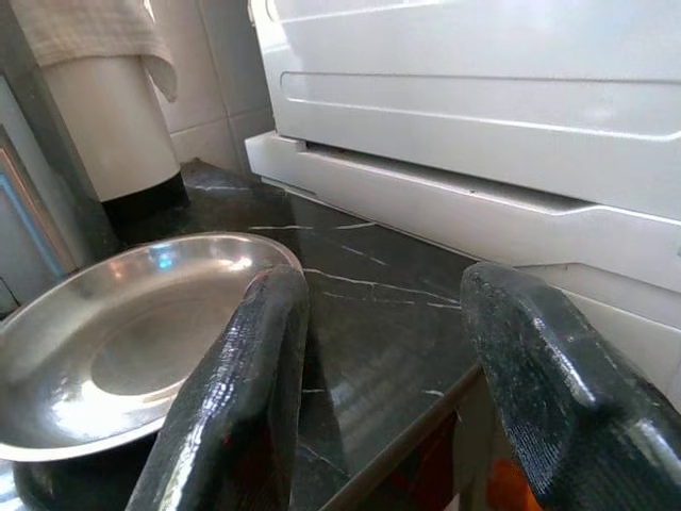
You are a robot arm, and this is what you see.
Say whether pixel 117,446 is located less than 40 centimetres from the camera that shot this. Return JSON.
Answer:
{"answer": true}
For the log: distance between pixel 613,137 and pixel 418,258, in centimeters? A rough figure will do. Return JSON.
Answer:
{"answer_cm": 16}
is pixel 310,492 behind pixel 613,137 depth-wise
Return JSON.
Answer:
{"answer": false}
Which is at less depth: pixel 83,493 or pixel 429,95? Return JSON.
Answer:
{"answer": "pixel 83,493"}
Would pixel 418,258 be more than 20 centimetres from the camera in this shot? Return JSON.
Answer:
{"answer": true}
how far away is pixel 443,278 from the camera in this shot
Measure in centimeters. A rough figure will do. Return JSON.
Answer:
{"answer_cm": 33}
